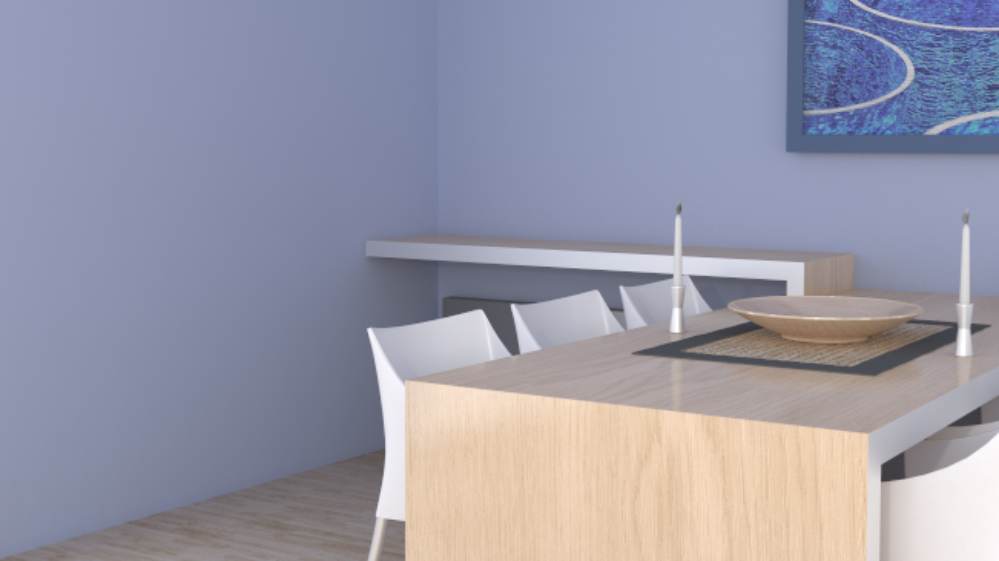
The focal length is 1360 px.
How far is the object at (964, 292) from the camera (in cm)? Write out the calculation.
Endpoints: (965, 211), (964, 356)
Actual size: about 34.4 cm
Size in the image = sqrt((965 - 964)^2 + (356 - 211)^2) = 145 px
Depth = focal length * actual size / size in the image = 1360 * 34.4 / 145 = 322.6 cm
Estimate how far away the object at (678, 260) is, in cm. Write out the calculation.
Endpoints: (677, 203), (677, 334)
Actual size: about 34.6 cm
Size in the image = 334 - 203 = 131 px
Depth = focal length * actual size / size in the image = 1360 * 34.6 / 131 = 359.2 cm
